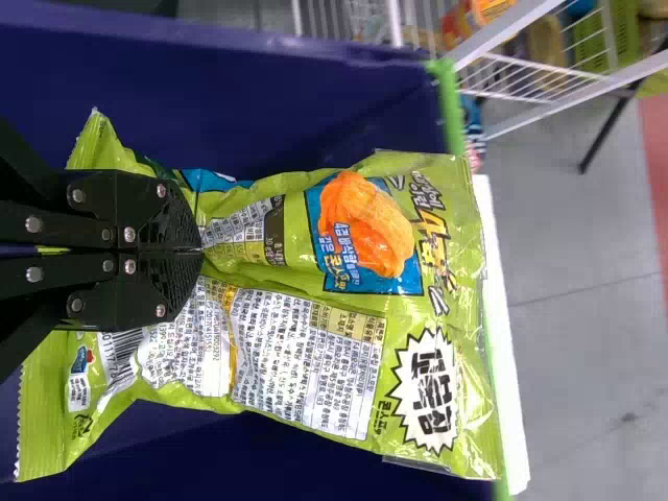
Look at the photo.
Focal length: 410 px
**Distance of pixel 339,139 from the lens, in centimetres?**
Depth: 40.0cm.

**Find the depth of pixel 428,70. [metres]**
Approximately 0.303m.

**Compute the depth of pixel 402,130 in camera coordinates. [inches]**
Its depth is about 13.9in.

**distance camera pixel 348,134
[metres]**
Its depth is about 0.392m.

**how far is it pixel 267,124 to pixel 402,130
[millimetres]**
About 114mm apart.

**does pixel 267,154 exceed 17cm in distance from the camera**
yes

